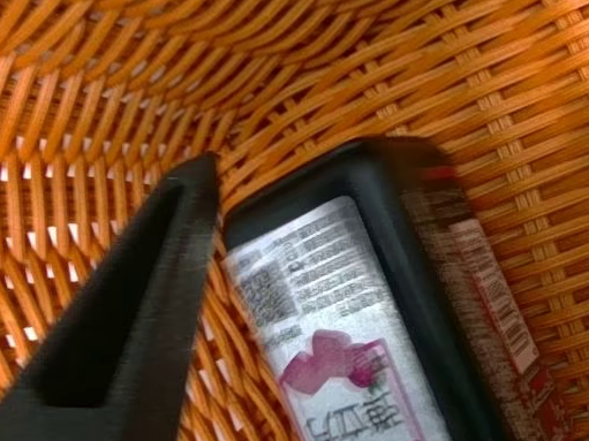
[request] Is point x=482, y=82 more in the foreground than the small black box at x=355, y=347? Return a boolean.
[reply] False
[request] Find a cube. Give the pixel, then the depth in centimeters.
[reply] There isn't a cube in this view.
